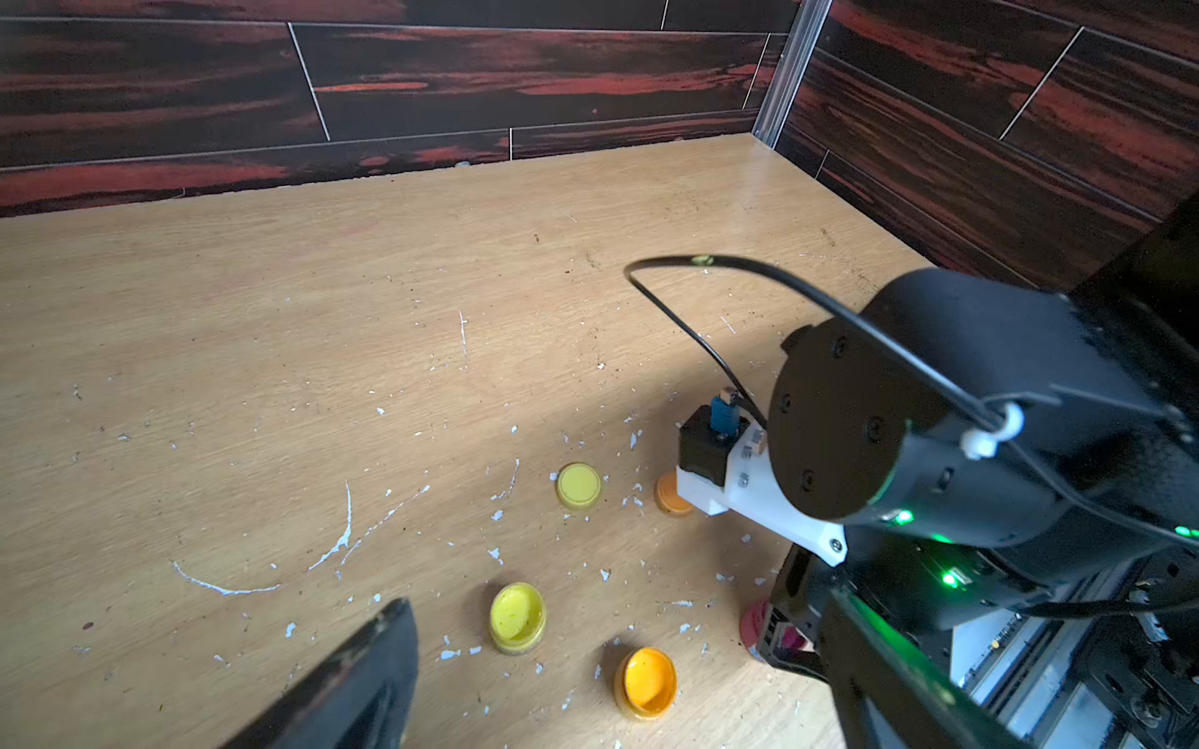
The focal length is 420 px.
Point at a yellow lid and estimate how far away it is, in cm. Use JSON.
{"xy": [579, 485], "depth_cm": 31.5}
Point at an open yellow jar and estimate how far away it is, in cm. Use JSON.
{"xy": [516, 616], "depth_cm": 24.9}
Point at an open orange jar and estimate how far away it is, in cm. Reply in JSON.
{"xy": [644, 681], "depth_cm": 23.7}
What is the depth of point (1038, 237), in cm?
53.9
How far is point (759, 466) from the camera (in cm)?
21.1
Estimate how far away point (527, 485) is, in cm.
31.8
